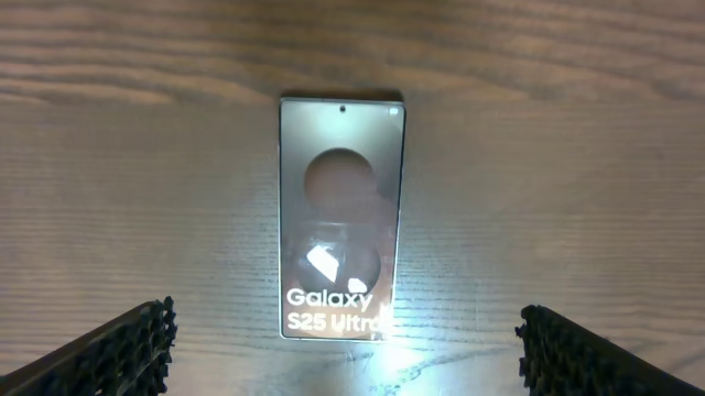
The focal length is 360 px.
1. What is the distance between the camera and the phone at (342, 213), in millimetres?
Around 235 millimetres
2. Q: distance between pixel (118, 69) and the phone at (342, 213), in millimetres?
Around 162 millimetres
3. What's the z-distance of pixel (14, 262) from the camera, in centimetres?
Around 23.8 centimetres
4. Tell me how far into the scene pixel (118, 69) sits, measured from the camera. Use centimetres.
Around 21.4 centimetres
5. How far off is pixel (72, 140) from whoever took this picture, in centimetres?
Around 22.2 centimetres
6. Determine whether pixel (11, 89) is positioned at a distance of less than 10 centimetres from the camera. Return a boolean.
False
